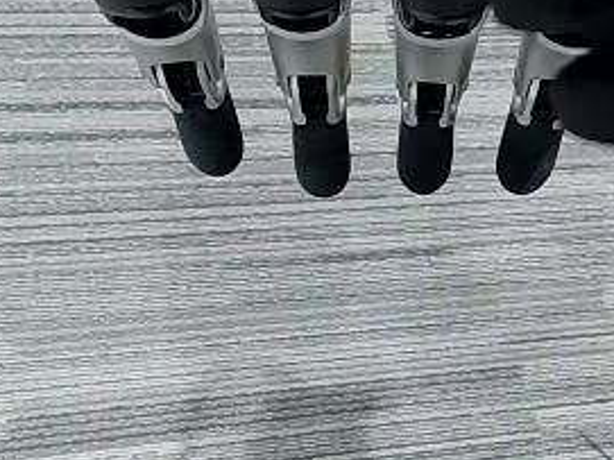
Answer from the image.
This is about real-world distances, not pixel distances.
The segment joining point column 89, row 263 and point column 490, row 313 has a length of 366 mm.
A straight line from point column 177, row 304 to point column 569, row 449 would be 373 mm long.
Point column 420, row 273 appears at a camera distance of 663 mm.
Comparing point column 569, row 449 and point column 248, row 105, the smaller distance from the camera belongs to point column 569, row 449.
